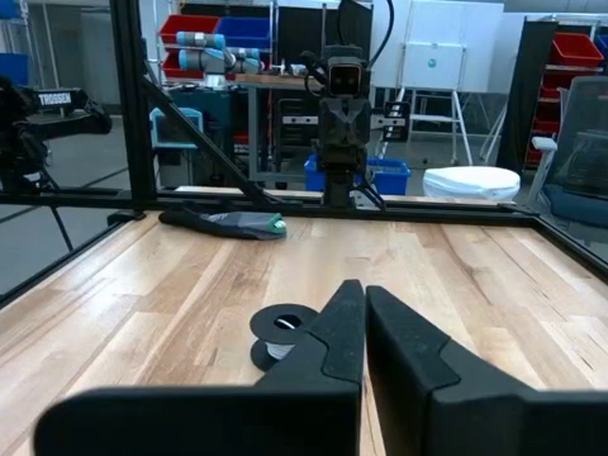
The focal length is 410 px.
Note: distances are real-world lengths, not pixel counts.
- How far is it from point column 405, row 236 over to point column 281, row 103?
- 2422 mm
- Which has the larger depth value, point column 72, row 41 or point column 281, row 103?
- point column 72, row 41
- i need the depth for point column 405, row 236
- 683 mm
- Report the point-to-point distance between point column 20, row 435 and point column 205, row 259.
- 309 mm
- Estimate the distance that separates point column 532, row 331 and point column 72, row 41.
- 5873 mm
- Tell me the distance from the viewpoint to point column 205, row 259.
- 579 mm
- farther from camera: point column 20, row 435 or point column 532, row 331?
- point column 532, row 331
